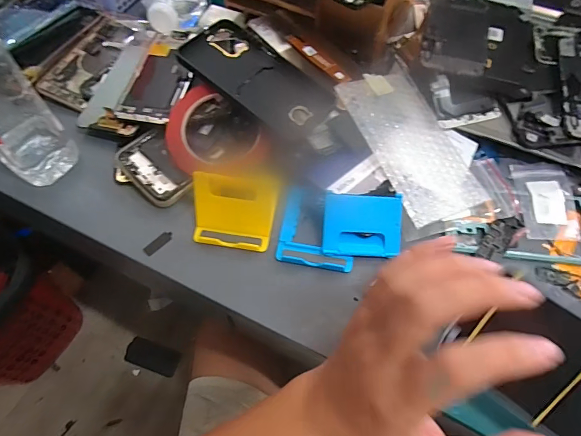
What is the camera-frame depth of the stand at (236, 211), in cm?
35.3
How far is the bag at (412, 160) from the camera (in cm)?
39.1
